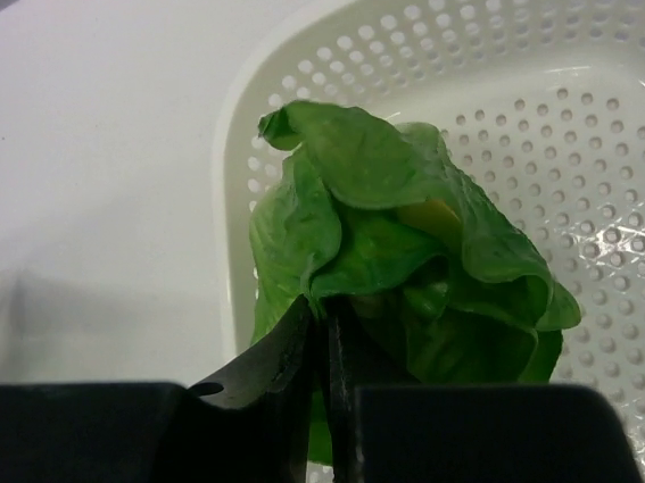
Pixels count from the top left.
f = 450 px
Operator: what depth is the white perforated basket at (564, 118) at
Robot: 237 mm.
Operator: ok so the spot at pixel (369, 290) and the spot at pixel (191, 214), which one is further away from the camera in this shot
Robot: The spot at pixel (191, 214).
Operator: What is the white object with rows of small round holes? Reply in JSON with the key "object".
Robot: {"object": "basket"}
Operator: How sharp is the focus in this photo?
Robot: Slightly soft
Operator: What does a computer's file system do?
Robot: It organizes how files are stored and found on a storage device.
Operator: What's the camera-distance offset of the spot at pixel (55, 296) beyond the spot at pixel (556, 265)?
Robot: 186 mm.
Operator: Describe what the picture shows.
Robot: A black gripper is positioned at a green, leafy lettuce-like item in a white perforated basket on a pale surface.
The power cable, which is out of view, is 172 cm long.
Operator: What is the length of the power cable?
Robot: 172 cm
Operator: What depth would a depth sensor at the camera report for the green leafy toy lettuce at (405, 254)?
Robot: 125 mm.
